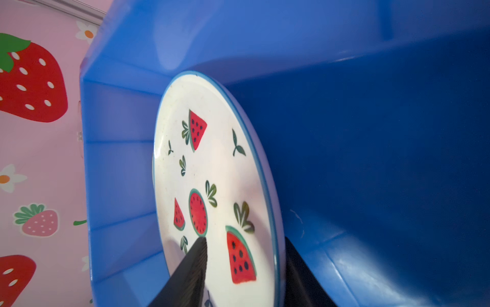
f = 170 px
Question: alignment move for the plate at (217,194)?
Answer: Move 1.7 centimeters left and 0.3 centimeters up.

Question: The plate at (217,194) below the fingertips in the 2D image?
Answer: No.

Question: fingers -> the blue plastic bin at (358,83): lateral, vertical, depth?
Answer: 6.4 centimeters right, 7.5 centimeters up and 3.6 centimeters forward from the fingertips.

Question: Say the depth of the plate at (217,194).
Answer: About 12.6 centimeters.

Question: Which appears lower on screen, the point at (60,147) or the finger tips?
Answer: The finger tips are lower in the picture.

